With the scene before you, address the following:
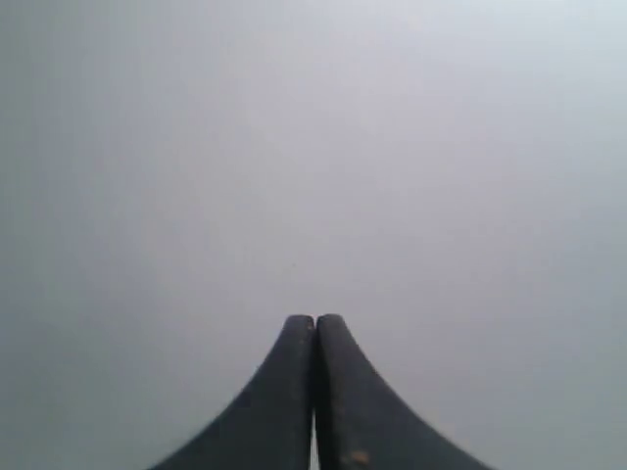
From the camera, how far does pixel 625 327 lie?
33.5 cm

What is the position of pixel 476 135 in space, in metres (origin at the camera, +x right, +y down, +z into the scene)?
(0.116, -0.056, 0.341)

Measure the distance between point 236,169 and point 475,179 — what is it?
16.9cm

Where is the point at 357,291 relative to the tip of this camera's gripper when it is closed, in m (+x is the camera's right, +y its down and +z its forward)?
(0.031, 0.020, 0.221)

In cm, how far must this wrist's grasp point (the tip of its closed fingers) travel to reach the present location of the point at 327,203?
22.7

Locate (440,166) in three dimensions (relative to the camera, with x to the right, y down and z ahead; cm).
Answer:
(9.1, -3.4, 34.2)

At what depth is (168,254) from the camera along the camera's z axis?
34.5 cm

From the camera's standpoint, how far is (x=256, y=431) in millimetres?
70

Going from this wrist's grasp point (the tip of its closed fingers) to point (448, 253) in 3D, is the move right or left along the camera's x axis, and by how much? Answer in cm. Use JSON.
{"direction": "right", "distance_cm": 9.5}

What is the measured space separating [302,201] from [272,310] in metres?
0.081

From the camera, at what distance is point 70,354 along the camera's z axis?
1.135ft

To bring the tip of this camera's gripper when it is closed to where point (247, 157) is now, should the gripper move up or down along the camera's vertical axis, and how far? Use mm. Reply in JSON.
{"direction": "up", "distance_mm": 76}

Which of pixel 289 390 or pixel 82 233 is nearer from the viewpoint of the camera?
pixel 289 390

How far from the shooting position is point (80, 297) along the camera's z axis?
0.347 m

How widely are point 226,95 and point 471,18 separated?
0.182 m

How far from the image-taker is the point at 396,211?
1.121 feet

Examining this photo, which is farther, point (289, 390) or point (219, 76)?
point (219, 76)

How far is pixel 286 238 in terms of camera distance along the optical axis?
34.3cm

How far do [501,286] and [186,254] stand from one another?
8.76 inches

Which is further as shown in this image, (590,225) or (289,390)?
(590,225)

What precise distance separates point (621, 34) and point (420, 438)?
37.2 centimetres

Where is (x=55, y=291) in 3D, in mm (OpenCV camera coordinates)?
(-183, 54, 348)

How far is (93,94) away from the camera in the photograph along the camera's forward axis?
1.149ft

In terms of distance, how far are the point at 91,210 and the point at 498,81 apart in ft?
0.992

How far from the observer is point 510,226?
13.37 inches
